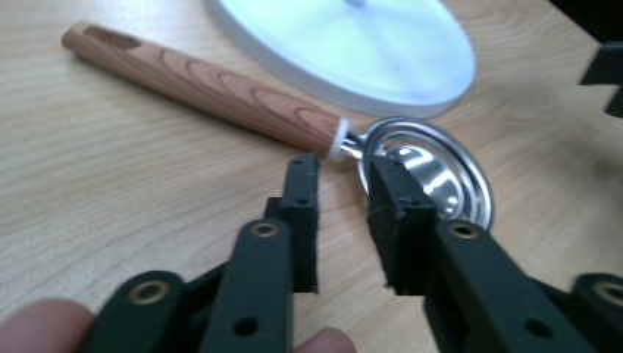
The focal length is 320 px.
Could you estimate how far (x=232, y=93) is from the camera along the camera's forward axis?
0.435 ft

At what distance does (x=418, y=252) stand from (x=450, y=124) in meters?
0.15

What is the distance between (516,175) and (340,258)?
0.470ft

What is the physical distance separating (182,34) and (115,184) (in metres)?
0.09

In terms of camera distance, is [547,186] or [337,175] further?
[547,186]

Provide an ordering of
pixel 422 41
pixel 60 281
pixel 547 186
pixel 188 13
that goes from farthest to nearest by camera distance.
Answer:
pixel 422 41, pixel 547 186, pixel 188 13, pixel 60 281

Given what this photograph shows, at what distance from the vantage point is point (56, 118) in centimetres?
11.8

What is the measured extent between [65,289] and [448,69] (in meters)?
0.24

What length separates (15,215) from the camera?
0.10 meters

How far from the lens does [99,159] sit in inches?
4.55

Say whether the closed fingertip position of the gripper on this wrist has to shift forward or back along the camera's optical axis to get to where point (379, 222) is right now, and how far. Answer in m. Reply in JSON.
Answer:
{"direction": "back", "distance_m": 0.023}

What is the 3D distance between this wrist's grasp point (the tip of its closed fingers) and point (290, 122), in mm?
40

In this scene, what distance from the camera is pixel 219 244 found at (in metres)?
0.11

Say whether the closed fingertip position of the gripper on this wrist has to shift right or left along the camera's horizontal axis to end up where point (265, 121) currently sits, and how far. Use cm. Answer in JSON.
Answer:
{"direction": "left", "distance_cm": 3.0}

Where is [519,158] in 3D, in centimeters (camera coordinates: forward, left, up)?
(21.4, -14.0, 1.3)

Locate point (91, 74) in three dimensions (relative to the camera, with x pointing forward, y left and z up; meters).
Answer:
(0.133, 0.093, 0.043)

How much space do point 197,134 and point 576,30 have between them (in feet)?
1.76

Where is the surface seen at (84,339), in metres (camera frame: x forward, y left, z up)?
(0.050, 0.036, -0.026)

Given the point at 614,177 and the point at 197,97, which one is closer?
the point at 197,97

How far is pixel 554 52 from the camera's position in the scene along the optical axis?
1.170 feet

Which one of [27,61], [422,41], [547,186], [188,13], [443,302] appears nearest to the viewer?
[443,302]

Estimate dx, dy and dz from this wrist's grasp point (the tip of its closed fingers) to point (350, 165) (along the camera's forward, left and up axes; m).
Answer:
(0.044, -0.009, 0.007)

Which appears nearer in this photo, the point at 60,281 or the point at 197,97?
the point at 60,281

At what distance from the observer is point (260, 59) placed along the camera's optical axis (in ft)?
0.56

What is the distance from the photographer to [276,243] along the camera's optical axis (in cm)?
6.7

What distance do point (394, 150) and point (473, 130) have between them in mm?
87

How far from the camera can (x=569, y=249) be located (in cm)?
18.1
